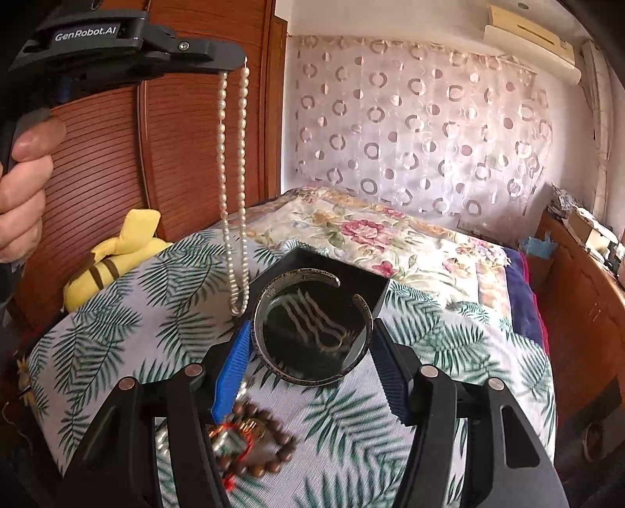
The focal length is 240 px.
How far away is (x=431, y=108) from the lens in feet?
4.601

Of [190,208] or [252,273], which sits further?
[190,208]

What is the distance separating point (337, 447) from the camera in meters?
0.160

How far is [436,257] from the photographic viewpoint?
0.961 metres

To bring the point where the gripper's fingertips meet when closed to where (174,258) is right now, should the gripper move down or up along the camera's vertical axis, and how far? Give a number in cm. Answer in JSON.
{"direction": "up", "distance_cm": 4.6}

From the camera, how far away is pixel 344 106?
1.717 meters

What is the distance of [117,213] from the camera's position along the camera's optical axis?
2.181 feet

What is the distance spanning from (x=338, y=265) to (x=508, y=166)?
6.376 feet

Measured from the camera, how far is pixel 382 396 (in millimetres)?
202

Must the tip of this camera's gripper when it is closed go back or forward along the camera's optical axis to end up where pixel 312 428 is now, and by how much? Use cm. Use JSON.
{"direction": "forward", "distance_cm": 4.6}

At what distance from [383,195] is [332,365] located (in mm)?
1997

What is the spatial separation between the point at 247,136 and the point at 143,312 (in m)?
1.125

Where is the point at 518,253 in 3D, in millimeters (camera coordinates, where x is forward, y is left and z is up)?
(992, -1175, 55)

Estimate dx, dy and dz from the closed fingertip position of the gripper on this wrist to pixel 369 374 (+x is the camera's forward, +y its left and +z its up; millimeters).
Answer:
(95, -58, -77)

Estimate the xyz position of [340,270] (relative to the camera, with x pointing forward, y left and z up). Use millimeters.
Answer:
(288, -34, -8)

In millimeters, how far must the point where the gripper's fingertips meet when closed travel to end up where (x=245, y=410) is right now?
119

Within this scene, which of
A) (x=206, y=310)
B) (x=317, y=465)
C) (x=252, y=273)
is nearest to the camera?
(x=317, y=465)

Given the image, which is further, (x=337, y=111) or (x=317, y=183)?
(x=317, y=183)

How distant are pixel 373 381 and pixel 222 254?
31.3 cm

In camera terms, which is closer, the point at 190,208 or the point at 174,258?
the point at 174,258

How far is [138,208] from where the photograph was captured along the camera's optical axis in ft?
2.445

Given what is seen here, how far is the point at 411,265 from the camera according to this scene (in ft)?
2.928

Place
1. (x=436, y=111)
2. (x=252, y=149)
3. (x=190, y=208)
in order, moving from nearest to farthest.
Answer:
(x=190, y=208) → (x=252, y=149) → (x=436, y=111)

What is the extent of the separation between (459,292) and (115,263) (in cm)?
111.7

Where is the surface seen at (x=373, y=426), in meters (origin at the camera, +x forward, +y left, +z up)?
(0.176, -0.056, -0.146)

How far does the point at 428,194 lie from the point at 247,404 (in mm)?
2012

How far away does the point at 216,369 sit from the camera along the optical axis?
7.6cm
